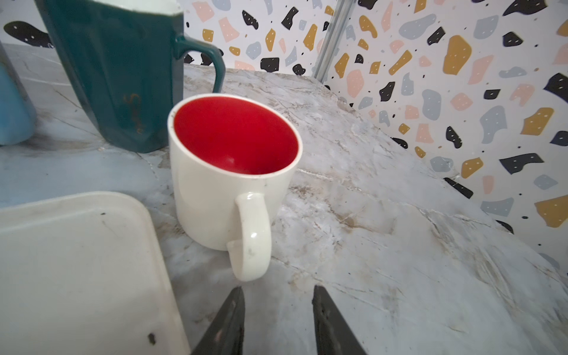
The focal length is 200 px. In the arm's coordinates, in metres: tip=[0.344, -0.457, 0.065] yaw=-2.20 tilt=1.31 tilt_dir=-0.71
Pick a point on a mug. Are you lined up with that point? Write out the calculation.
Mug: at (235, 145)
Spot straight below the gripper: (255, 333)
Error right in the picture ≈ -0.037 m
Error up in the picture ≈ 0.115 m
Picture right, in the arm's axes = (cos(yaw), sin(yaw)) = (cos(-2.20), sin(-2.20)) = (-0.589, -0.808)
Picture up, in the arm's axes = (-sin(yaw), cos(yaw)) = (0.808, -0.589)
Move = error right · picture right + error up · picture up = -0.037 · (-0.589, -0.808) + 0.115 · (0.808, -0.589) = (0.115, -0.038) m
New position = tip + move = (0.344, -0.457) + (0.115, -0.038) = (0.459, -0.495) m
Length of the move = √(0.115² + (-0.038)²) = 0.121 m
Lined up (within 0.02 m)? 0.121 ≥ 0.02, so no
